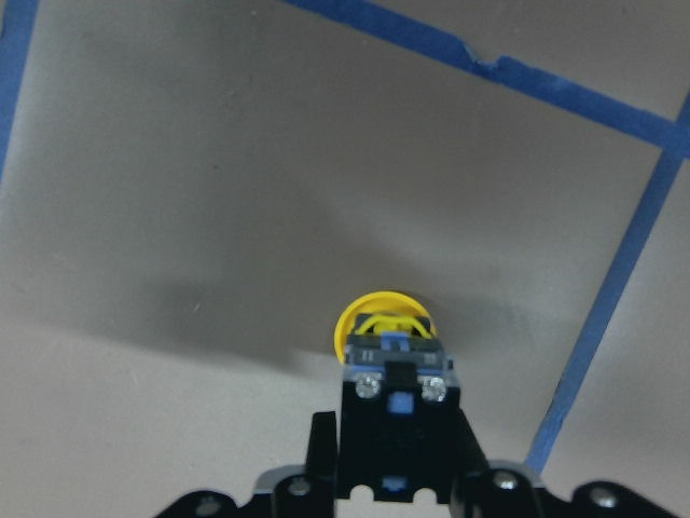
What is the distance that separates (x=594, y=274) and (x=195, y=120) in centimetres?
16.7

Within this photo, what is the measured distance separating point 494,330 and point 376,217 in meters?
0.068

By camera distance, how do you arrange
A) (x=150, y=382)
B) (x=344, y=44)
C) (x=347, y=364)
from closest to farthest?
(x=347, y=364) → (x=344, y=44) → (x=150, y=382)

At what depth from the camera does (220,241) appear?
0.190 meters

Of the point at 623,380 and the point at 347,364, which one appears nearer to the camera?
the point at 347,364

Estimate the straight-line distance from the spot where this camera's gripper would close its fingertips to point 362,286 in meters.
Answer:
0.061

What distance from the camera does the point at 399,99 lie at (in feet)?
0.603

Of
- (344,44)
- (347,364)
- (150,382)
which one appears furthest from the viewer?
(150,382)

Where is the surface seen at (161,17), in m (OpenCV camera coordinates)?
(-0.065, -0.084, 0.172)

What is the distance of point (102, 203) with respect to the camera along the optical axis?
0.603ft

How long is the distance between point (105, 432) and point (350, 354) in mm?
124

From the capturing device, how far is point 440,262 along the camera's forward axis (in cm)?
19.8

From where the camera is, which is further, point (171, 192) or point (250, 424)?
point (250, 424)

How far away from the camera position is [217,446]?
0.207 m

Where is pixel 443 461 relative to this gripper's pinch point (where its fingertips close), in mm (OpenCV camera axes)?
(13, -4, -28)

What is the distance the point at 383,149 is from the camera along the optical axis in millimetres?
187

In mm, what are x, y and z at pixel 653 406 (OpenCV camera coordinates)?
(134, 64, 218)

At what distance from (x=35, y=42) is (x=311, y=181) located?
105 mm

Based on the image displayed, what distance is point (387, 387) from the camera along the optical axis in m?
0.130

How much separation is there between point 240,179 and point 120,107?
0.049 metres

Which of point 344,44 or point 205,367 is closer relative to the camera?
point 344,44

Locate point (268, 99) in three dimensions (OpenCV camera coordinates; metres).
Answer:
(-0.029, -0.058, 0.180)

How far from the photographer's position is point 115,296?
0.191 m

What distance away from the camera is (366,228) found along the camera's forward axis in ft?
0.633

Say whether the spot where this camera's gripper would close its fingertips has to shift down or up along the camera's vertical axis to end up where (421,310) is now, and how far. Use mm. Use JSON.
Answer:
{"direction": "up", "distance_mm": 38}

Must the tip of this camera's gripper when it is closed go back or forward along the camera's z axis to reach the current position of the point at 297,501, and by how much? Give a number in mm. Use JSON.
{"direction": "back", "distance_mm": 52}
